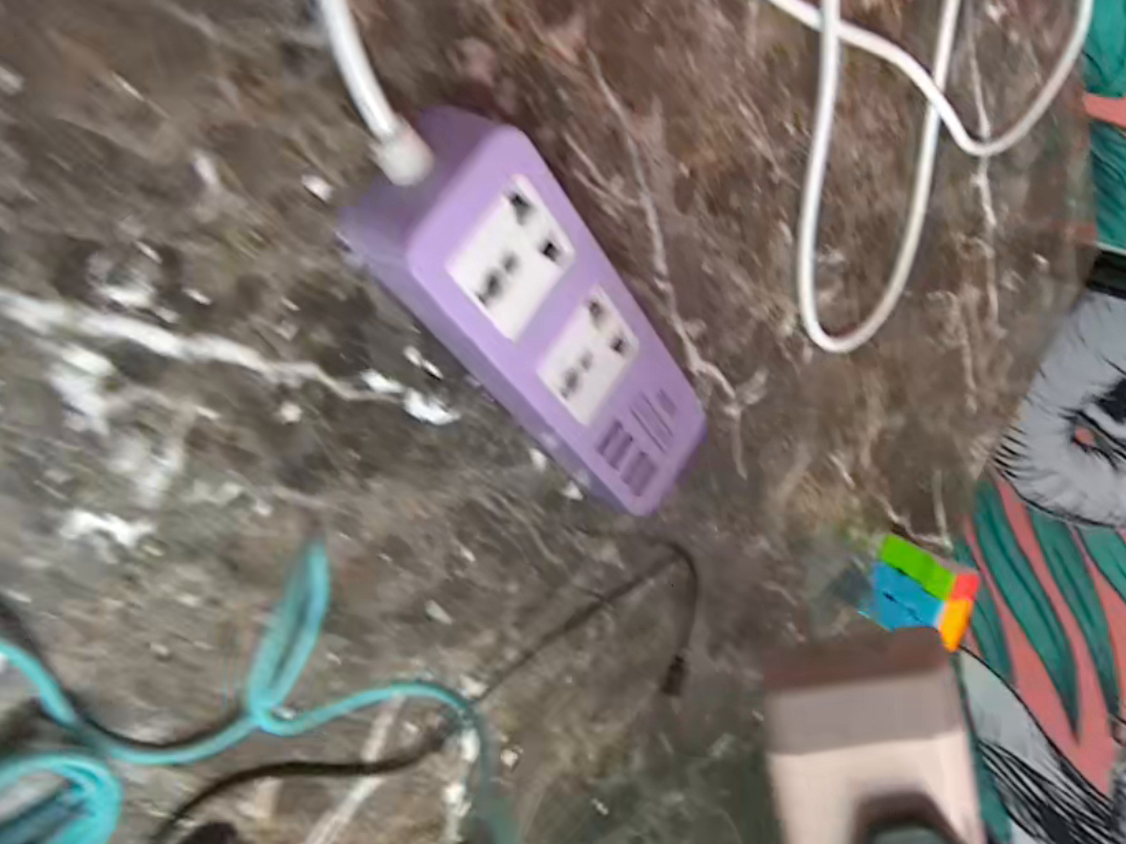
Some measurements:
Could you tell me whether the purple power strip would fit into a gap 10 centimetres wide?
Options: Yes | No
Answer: Yes
